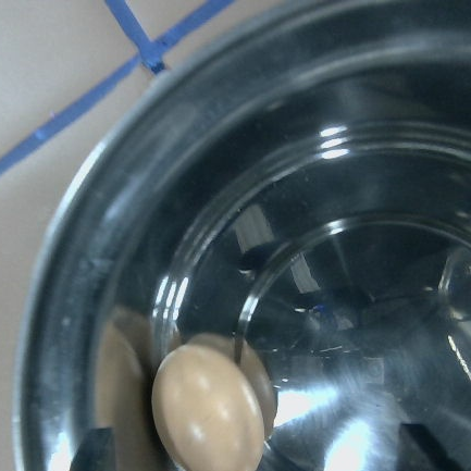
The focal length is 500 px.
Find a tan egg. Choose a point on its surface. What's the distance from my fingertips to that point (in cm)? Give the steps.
Where the fingertips would meet: at (252, 443), depth ≈ 16.0 cm
Tan egg: at (207, 416), depth ≈ 20.1 cm
Ahead = object depth − fingertip depth = 20.1 − 16.0 = 4.1 cm
Right of the fingertips ≈ -1.5 cm
Down from the fingertips ≈ 0.4 cm
Distance = √(ahead² + right² + down²) = √(4.1² + (-1.5)² + 0.4²) = 4.4 cm
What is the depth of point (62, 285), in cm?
17.8
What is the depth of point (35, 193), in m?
0.314
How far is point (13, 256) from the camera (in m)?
0.314
